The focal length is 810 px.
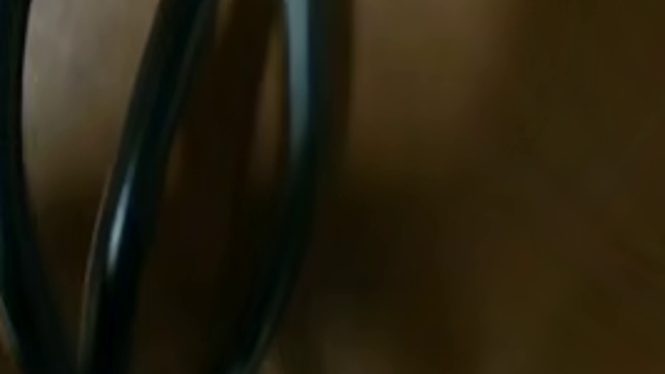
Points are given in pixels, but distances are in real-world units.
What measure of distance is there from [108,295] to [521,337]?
0.167 feet

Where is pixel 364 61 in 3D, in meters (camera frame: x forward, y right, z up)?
(0.089, 0.003, 0.013)

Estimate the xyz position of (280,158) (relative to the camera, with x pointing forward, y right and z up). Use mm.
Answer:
(90, -6, 3)

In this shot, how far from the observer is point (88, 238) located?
0.290ft

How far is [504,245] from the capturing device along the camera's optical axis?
100 millimetres

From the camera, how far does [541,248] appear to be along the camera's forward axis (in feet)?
0.331

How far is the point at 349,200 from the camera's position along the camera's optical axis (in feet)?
0.307

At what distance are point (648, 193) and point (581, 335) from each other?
0.75 inches

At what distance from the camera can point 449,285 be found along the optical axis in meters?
0.100

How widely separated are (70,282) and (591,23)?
0.210ft

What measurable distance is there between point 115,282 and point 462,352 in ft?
0.143

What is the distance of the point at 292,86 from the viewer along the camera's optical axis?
0.288ft

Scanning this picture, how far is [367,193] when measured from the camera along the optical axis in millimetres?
94

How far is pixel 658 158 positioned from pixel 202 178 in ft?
0.171

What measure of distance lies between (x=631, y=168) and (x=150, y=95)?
0.056 m

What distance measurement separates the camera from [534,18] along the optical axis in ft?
0.300

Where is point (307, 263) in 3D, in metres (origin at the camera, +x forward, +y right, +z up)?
(0.095, -0.003, -0.009)

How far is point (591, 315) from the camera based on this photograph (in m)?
0.105
